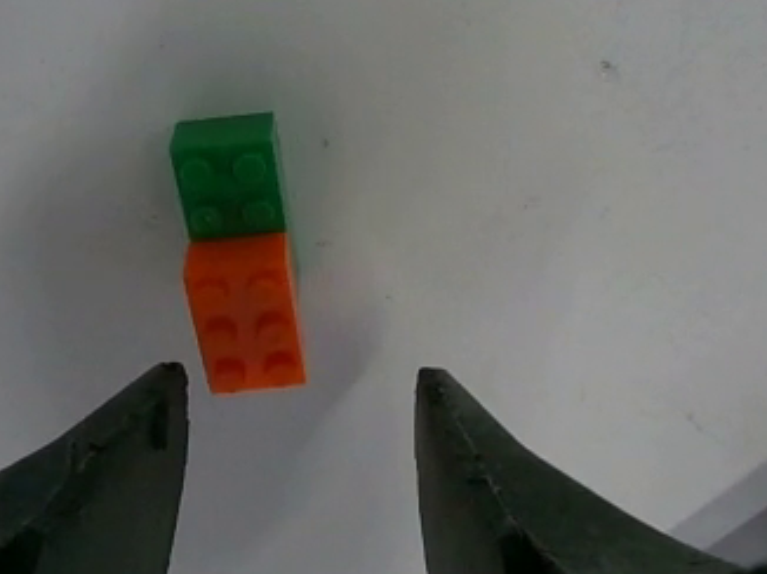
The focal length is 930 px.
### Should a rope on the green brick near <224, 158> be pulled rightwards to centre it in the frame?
yes

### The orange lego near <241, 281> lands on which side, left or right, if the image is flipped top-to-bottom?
left

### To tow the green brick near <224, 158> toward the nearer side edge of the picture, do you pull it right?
no

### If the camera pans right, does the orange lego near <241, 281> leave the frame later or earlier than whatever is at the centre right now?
earlier

